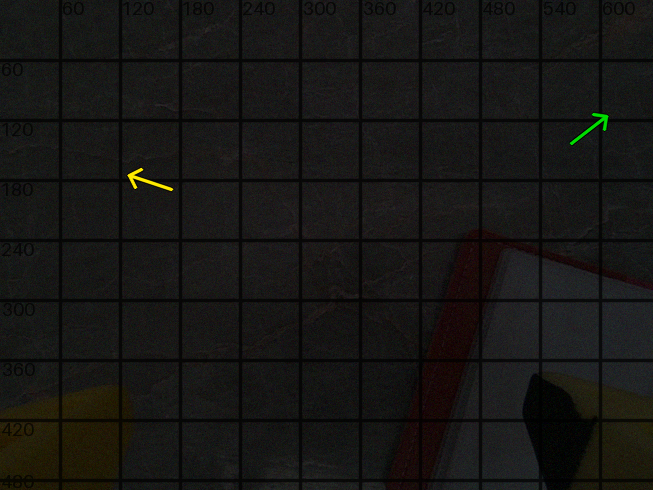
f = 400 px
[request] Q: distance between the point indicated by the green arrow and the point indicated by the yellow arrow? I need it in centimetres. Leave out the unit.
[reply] 18.6
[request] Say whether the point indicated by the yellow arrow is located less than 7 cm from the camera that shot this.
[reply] No
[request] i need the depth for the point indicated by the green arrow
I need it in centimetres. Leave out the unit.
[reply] 15.0
